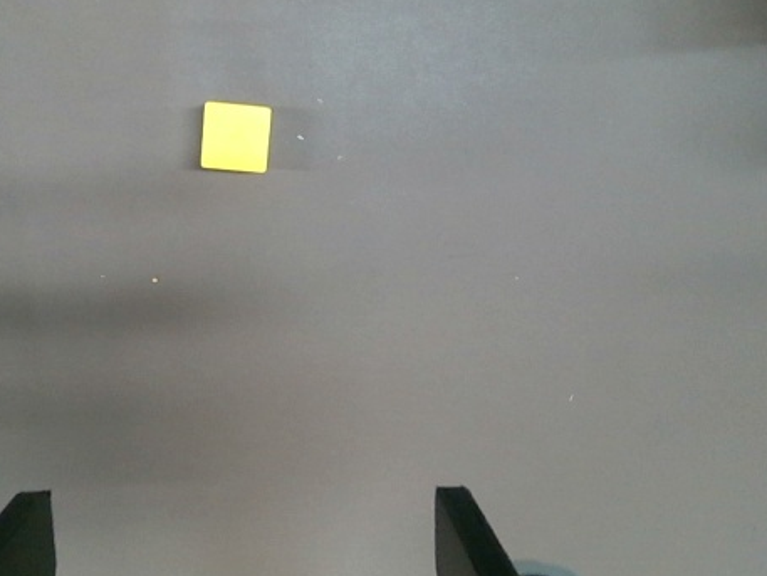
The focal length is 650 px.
- wrist-cam gripper alignment to the small bright yellow cube: left by 1 in, then up by 5 in
- forward distance from the gripper tips along the approach axis to the small bright yellow cube: 13 in
